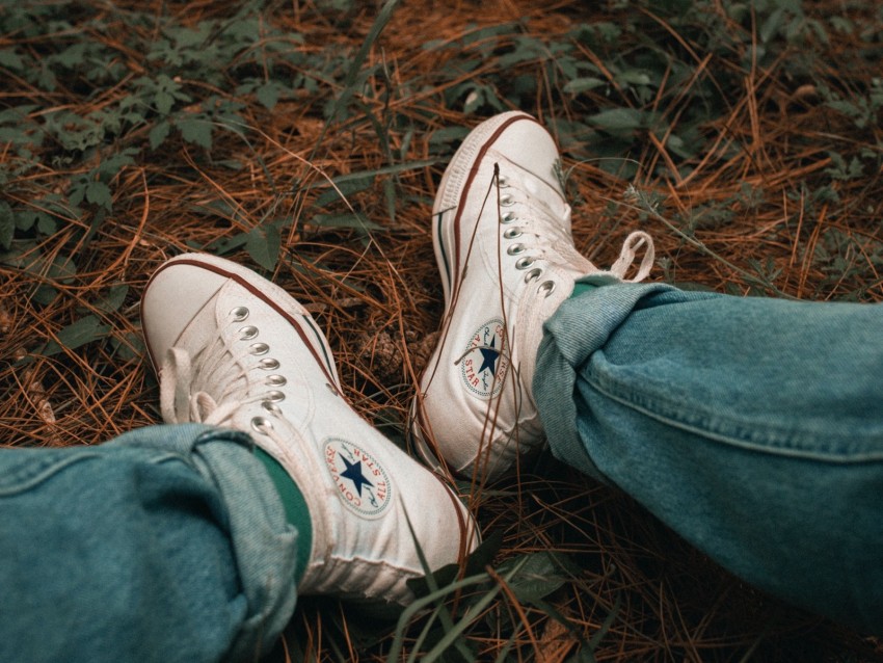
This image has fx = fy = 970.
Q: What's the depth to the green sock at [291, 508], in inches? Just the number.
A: 21.8
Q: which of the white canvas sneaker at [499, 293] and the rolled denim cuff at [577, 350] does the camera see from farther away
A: white canvas sneaker
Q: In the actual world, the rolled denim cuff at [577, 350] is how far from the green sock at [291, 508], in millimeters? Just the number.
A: 194
